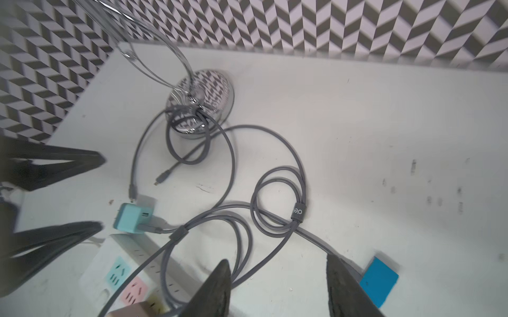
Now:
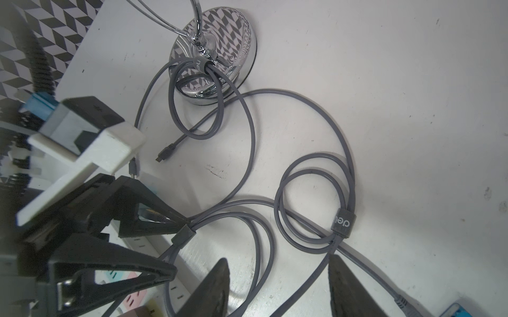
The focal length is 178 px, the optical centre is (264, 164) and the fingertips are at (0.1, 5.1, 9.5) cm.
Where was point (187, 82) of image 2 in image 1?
[180, 122]
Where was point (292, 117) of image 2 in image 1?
[261, 143]
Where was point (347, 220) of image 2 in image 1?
[300, 209]
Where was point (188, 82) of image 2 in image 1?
[180, 122]
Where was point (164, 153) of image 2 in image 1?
[161, 178]
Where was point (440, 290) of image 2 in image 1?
[364, 250]
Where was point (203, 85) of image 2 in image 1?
[191, 125]
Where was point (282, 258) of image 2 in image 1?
[257, 243]
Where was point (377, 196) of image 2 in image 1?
[320, 192]
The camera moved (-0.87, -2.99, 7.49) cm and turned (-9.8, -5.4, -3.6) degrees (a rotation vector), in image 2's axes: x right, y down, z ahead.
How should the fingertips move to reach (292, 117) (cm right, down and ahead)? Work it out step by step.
Match in image 1: (261, 143)
Lens distortion: small, but non-square pixels can throw off triangulation
Estimated depth: about 22.4 cm
Right of the camera: about 3.5 cm
Down from the camera: about -5.6 cm
Offset = (right, down, depth) - fingertips = (3.5, -5.6, 22.4) - (0.1, 5.1, 9.5) = (3.4, -10.7, 12.9) cm
Between the fingers? no
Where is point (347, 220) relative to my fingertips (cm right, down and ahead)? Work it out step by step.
Match in image 1: (300, 209)
Lens distortion: small
Without the rotation = (300, 209) rotated by (9.8, 5.4, 3.6) degrees = (315, 181)
Parallax in y = 181 - 220 = -39 px
Pixels from centre = 181 - 164 = 17 px
Depth = (focal length * move down - pixels from centre * move ahead) / parallax = (178 * (-2.99) - 17 * 7.49) / (-39) = (-532.22 - 127.33) / (-39) = -659.55 / (-39) = 16.9 cm
Right of the camera: about 7.8 cm
Down from the camera: about 4.9 cm
Offset = (right, down, depth) - fingertips = (7.8, 4.9, 16.9) - (0.1, 5.1, 9.5) = (7.7, -0.2, 7.4) cm
Between the fingers? no
